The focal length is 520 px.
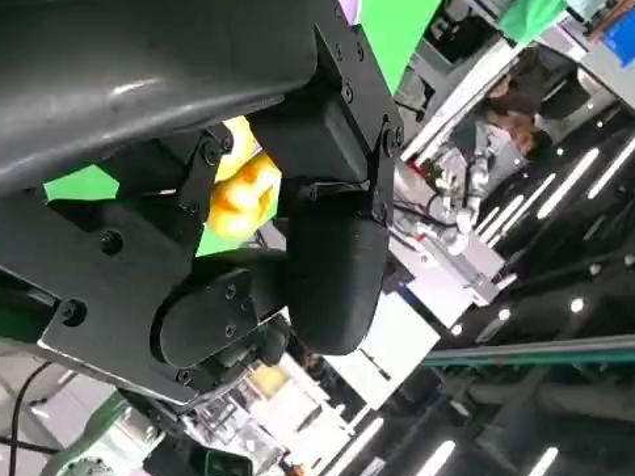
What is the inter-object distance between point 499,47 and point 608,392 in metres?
3.341

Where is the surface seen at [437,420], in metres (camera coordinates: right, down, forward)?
(1.267, 1.932, 5.482)

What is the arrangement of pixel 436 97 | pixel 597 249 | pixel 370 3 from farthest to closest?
pixel 597 249
pixel 436 97
pixel 370 3

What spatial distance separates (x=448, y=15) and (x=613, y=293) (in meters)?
2.780

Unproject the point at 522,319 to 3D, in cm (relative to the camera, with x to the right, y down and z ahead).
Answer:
(211.9, 84.3, 531.7)

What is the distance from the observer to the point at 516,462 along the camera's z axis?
168.34 inches

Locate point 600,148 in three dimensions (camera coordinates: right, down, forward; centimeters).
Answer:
(301.3, -95.5, 539.6)

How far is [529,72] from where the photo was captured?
318.8 cm

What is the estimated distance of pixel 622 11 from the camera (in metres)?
0.918

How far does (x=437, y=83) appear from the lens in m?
1.403

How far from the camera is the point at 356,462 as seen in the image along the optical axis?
576.2cm

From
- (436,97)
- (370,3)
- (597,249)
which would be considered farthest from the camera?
(597,249)

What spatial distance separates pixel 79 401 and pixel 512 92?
10.616ft

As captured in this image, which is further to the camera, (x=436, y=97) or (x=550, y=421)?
(x=550, y=421)

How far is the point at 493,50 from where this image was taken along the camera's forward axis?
3.639ft

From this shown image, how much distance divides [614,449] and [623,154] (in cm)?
312.2

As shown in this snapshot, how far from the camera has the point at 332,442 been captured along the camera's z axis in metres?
3.102

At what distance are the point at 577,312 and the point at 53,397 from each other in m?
4.164

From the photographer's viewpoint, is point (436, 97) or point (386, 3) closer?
point (386, 3)

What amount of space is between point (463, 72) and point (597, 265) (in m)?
4.194

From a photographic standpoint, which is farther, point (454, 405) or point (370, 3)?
point (454, 405)

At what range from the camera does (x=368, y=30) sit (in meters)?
0.521

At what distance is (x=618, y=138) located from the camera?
533.9 centimetres
